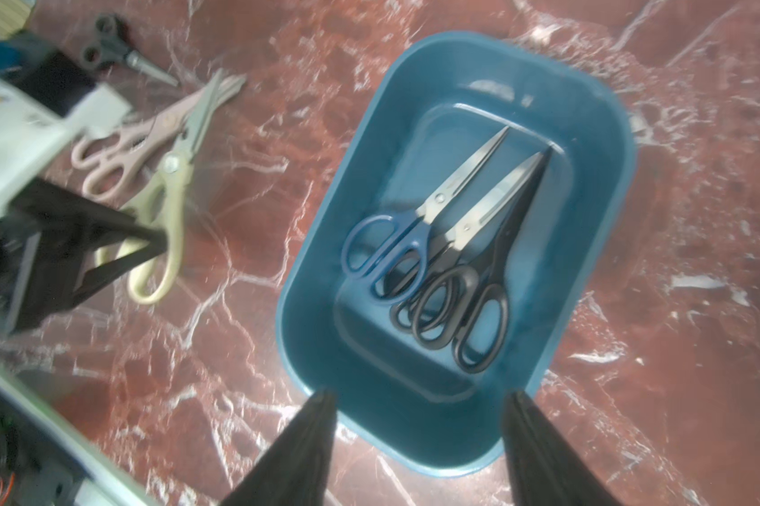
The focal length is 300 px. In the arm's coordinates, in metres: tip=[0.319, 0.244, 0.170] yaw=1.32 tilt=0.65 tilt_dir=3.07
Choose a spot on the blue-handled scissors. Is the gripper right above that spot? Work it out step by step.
Blue-handled scissors: pixel (410, 222)
Spot straight below the gripper: (442, 342)
Gap right in the picture ≈ -0.023 m
Gap up in the picture ≈ 0.081 m
Picture right, in the arm's axes = (cos(yaw), sin(yaw)) = (cos(1.32), sin(1.32)) = (0.248, 0.969)
Picture up, in the arm's axes = (-sin(yaw), cos(yaw)) = (-0.969, 0.248)
Move = gap right × picture right + gap up × picture up = -0.023 × (0.248, 0.969) + 0.081 × (-0.969, 0.248) = (-0.084, -0.002) m
New position = tip + move = (0.319, 0.244) + (-0.084, -0.002) = (0.235, 0.242) m
Distance to move = √((-0.084)² + (-0.002)²) = 0.084 m
Lined up (within 0.02 m)? 0.084 ≥ 0.02, so no
